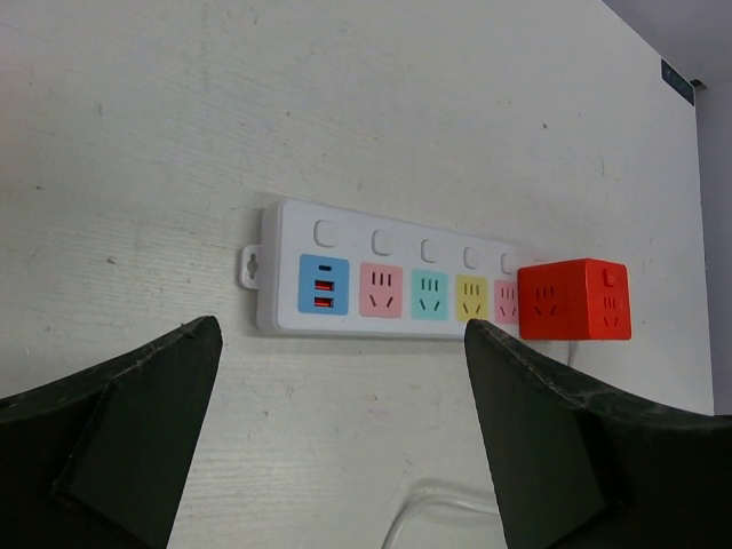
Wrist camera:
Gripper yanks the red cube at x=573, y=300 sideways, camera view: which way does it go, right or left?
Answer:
Left.
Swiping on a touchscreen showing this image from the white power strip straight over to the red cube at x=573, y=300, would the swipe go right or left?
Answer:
Right.
